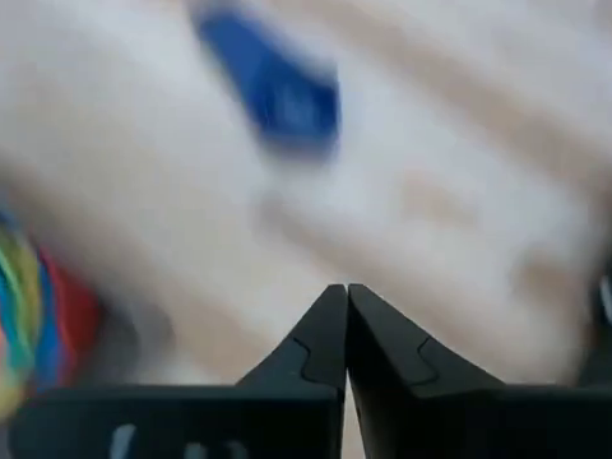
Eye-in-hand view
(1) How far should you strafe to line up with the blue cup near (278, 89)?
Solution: 3 cm left to line up with the blue cup near (278, 89).
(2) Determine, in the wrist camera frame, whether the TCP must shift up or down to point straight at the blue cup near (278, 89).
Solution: Needs to go up.
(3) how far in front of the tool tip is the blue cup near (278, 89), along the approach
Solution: 18 cm ahead.
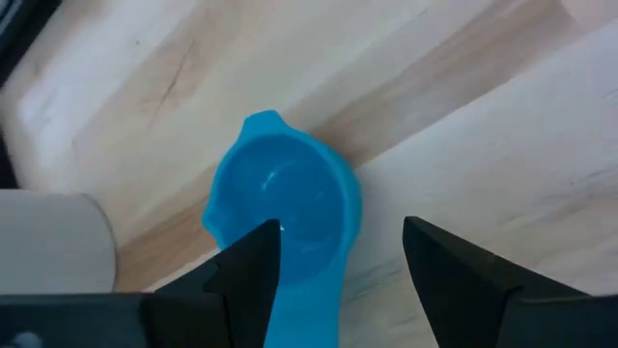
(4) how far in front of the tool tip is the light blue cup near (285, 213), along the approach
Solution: 5 cm ahead.
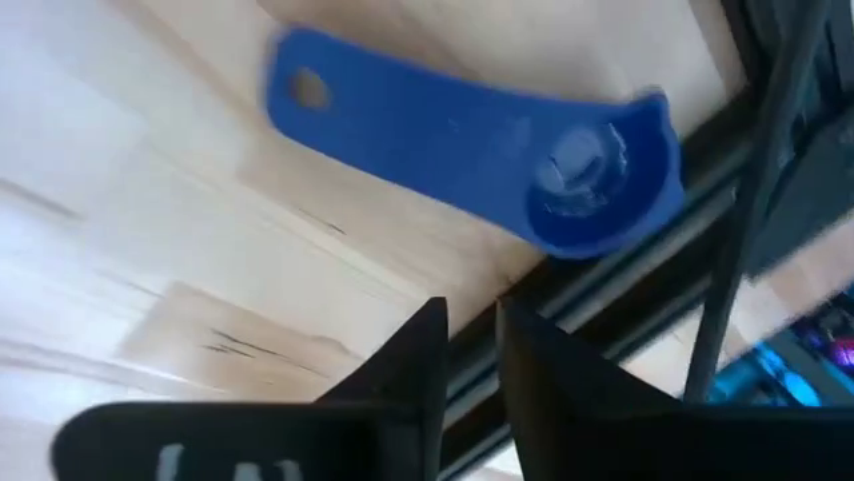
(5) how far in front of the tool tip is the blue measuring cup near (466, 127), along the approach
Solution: 3 cm ahead.
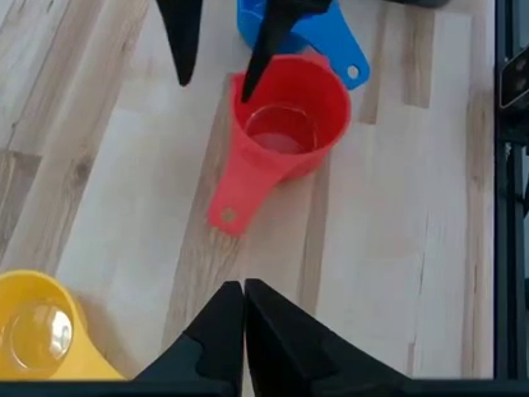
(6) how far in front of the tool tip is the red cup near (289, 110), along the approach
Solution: 25 cm ahead.
